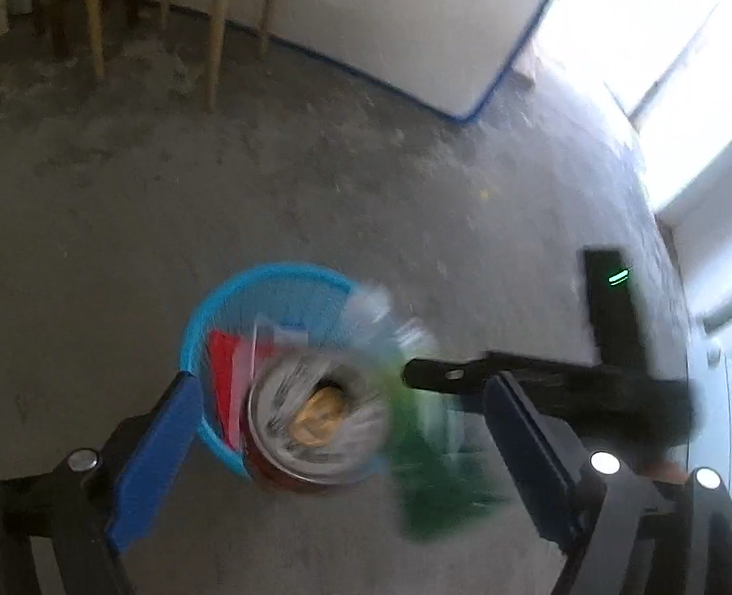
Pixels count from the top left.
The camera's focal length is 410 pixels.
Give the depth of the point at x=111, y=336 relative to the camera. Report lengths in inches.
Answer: approximately 21.3 inches
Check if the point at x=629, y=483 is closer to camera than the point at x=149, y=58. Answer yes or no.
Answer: yes
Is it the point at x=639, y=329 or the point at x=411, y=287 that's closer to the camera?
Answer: the point at x=639, y=329
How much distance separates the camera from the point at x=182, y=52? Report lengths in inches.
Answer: approximately 35.6 inches
